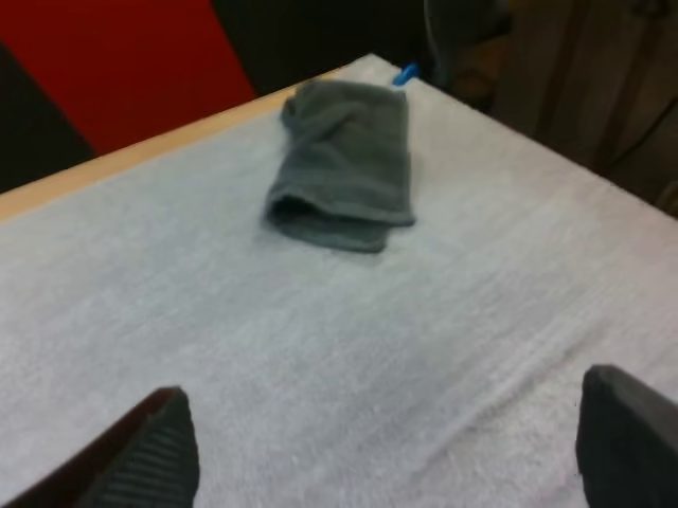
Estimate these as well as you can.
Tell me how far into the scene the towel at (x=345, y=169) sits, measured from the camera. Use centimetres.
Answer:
Depth: 66.4 centimetres.
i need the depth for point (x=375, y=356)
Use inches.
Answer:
Looks like 20.0 inches.
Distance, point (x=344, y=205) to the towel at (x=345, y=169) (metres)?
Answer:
That's roughly 0.059 metres.
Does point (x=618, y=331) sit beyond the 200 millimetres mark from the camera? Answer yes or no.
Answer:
yes
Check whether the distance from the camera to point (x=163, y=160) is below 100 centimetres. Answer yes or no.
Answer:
yes
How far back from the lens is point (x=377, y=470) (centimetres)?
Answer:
Maybe 43.6 centimetres.
